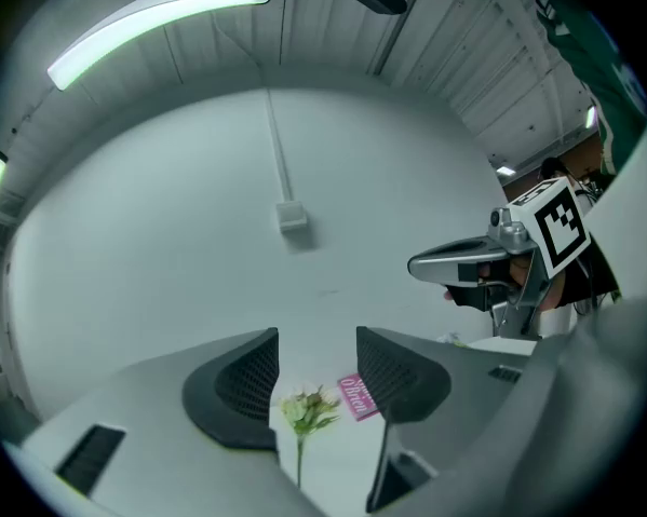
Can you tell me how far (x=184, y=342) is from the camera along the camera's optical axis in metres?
0.373

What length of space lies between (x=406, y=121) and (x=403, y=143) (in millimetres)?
267

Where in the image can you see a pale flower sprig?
(310, 409)

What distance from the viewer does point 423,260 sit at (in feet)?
0.478

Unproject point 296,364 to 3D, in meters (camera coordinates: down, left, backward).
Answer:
(0.326, 0.080, -0.448)

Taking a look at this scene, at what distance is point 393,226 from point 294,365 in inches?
23.74

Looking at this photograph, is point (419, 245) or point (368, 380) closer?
point (368, 380)

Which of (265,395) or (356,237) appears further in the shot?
(356,237)

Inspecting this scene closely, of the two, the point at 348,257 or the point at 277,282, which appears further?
the point at 348,257

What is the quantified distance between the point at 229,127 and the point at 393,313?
1003 millimetres

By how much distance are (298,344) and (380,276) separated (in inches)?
13.92

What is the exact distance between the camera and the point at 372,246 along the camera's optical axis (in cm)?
56.8

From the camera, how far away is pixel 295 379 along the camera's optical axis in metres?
0.438

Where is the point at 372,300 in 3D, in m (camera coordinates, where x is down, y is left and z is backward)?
(0.144, -0.166, -0.538)

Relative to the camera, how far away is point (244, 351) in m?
0.063

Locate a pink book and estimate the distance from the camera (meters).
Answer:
(358,398), 0.351 meters

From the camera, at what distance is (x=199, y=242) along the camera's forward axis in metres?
0.435

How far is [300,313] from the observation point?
1.567 ft

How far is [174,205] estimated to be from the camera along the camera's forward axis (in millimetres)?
426
